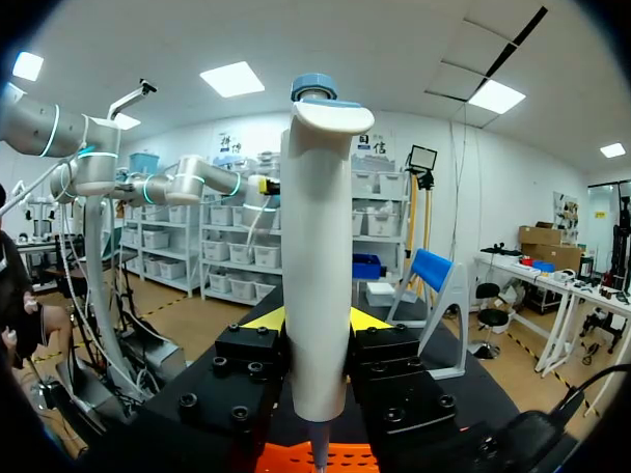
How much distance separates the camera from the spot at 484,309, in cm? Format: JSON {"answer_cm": 149.3}
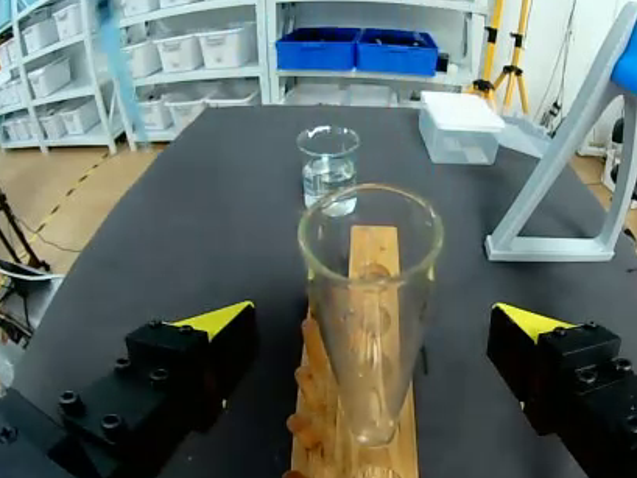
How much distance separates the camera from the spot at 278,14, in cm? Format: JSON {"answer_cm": 148.6}
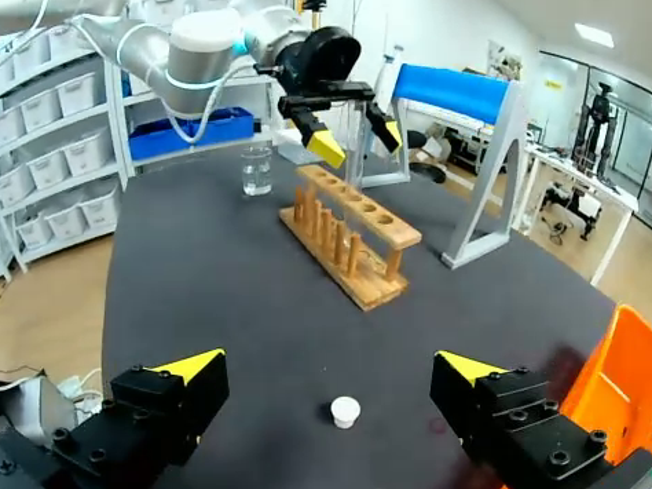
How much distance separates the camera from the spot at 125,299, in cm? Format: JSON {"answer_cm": 31.2}
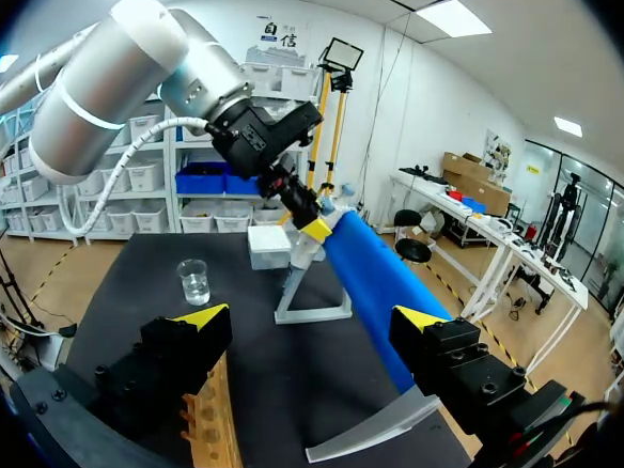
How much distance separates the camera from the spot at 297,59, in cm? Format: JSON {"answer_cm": 176.6}
